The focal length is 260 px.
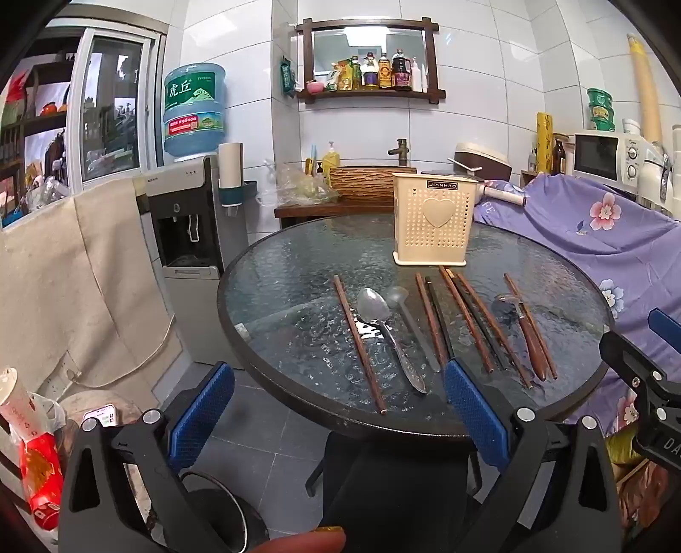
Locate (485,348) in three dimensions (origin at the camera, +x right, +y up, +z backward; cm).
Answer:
(15.5, -6.6, -24.3)

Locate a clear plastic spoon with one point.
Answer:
(398, 294)

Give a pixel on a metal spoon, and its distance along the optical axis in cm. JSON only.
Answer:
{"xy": [373, 304], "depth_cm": 30.8}

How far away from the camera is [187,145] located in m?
0.751

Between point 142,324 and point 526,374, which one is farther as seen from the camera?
point 142,324

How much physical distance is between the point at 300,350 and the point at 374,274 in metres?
0.204

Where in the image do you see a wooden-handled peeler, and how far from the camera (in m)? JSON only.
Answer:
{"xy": [530, 340], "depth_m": 0.228}

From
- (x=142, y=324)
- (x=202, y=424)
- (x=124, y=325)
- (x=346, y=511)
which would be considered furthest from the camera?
(x=142, y=324)

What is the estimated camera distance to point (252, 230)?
1126 mm

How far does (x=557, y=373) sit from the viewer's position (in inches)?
7.71

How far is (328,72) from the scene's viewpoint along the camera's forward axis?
3.508ft

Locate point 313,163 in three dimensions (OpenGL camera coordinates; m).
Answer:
(-0.143, 0.640, -1.260)

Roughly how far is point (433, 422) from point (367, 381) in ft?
0.238

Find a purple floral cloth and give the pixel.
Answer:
(596, 238)

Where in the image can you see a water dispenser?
[187, 221]

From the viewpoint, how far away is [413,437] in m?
0.167

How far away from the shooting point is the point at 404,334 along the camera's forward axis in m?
0.283

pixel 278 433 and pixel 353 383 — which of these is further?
pixel 278 433

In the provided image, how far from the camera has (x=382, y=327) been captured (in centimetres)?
29.5

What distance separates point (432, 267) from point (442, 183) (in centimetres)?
14.8

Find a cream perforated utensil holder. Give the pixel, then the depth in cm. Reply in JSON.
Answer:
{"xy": [434, 221], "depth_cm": 40.6}

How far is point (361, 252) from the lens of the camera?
0.516 metres

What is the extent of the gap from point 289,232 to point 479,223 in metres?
0.591
